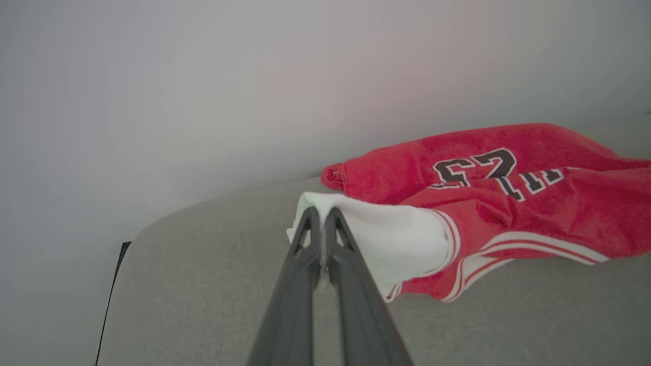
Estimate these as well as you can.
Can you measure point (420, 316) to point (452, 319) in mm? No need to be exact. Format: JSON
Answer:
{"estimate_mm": 29}
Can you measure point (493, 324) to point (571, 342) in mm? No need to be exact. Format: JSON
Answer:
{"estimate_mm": 65}
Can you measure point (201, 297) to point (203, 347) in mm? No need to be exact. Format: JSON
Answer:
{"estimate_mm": 52}
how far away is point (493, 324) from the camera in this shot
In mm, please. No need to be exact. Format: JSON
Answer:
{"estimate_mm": 222}
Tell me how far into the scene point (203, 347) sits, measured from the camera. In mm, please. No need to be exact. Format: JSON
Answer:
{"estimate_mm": 255}
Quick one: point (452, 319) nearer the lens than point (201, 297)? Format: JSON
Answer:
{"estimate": true}
